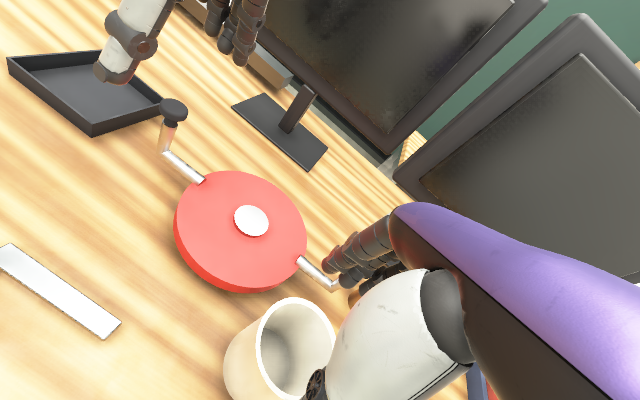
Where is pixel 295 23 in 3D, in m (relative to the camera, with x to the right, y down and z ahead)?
(-0.049, -0.355, 0.538)

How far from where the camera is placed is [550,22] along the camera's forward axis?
124.8 cm

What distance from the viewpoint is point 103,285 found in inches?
12.06

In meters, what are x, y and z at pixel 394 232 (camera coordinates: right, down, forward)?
(0.051, 0.022, 0.184)

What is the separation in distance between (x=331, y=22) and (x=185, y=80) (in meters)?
0.342

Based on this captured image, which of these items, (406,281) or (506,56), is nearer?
(406,281)

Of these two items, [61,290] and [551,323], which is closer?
[551,323]

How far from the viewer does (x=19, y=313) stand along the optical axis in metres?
0.258

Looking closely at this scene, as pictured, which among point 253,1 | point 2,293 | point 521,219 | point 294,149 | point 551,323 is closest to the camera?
point 551,323

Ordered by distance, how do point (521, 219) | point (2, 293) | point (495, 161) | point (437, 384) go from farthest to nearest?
point (521, 219), point (495, 161), point (2, 293), point (437, 384)

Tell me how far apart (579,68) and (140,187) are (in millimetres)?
652

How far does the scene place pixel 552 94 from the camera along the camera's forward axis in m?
0.398

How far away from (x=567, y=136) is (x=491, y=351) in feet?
1.618

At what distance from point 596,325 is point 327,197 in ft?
1.900

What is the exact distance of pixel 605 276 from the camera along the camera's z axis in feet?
0.275

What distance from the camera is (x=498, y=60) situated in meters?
1.383

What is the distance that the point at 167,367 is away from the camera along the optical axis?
29.6 centimetres

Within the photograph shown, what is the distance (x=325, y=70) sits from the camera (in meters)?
0.565

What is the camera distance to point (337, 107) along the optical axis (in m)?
0.606

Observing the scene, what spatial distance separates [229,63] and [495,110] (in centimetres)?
66.6

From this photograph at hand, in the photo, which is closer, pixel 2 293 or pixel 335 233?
pixel 2 293

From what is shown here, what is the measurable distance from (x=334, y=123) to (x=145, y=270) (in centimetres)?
162.6

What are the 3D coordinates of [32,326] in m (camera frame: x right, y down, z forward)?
(-0.277, 0.122, 0.258)
